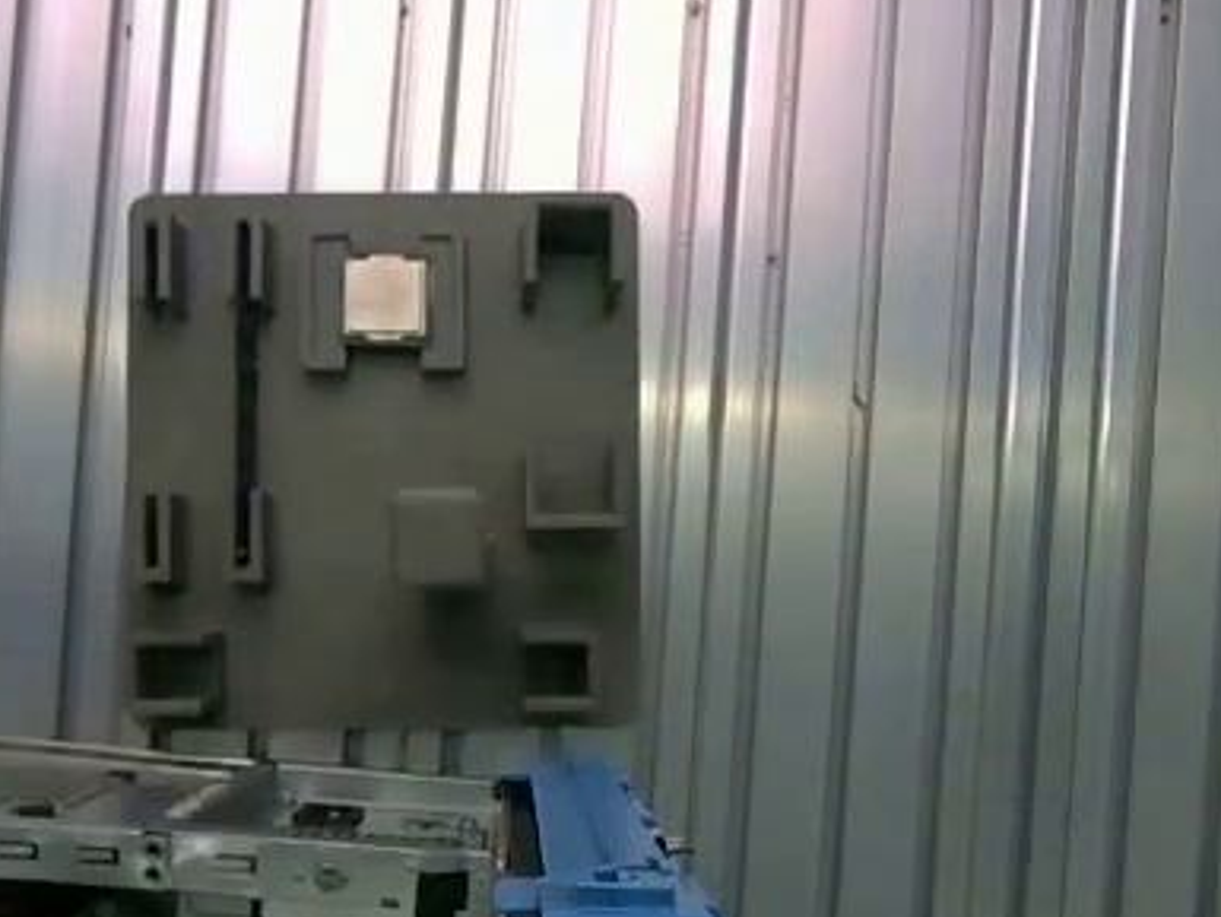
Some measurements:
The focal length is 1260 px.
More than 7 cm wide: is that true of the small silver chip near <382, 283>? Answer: Nope
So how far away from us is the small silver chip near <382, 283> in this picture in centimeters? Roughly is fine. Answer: Approximately 50 cm
